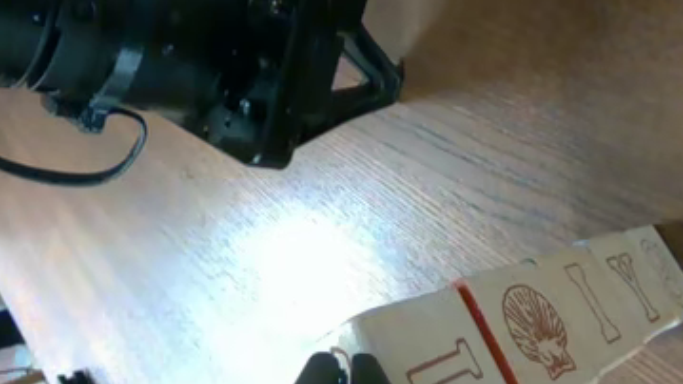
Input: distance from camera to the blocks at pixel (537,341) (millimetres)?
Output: 134 mm
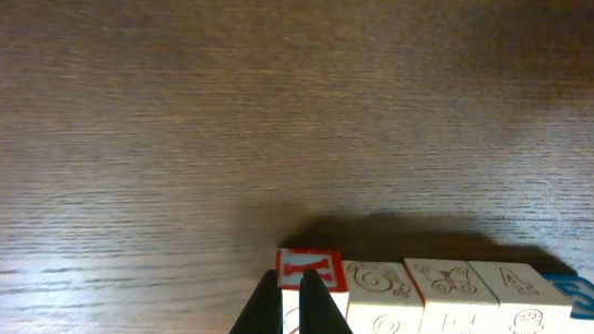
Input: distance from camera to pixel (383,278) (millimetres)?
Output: 156 mm
